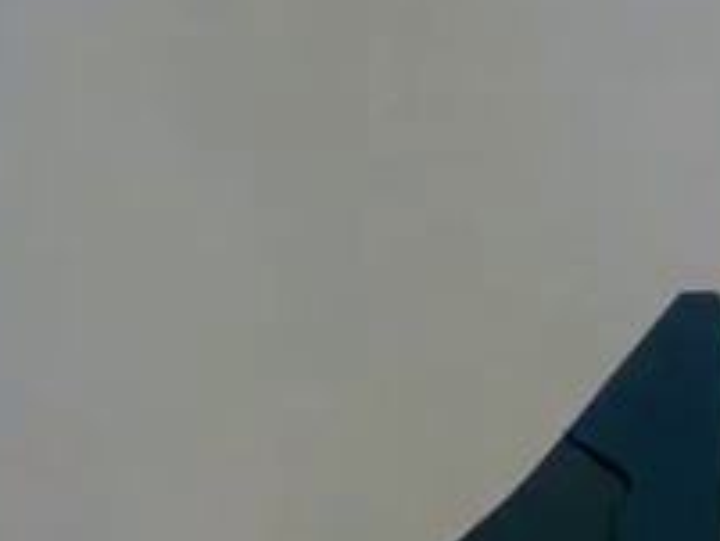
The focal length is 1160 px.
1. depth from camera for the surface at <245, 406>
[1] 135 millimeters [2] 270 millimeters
2
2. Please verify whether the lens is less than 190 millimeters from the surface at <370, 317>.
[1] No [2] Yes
1
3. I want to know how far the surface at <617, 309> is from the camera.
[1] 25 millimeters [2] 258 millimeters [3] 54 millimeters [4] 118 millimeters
2
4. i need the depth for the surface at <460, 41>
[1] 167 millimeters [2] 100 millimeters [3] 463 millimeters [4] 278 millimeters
4
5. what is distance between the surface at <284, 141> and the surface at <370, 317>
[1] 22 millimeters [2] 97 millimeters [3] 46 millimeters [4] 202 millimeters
3
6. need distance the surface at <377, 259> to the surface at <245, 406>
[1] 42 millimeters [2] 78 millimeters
1
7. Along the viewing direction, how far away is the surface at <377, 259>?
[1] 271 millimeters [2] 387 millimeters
1
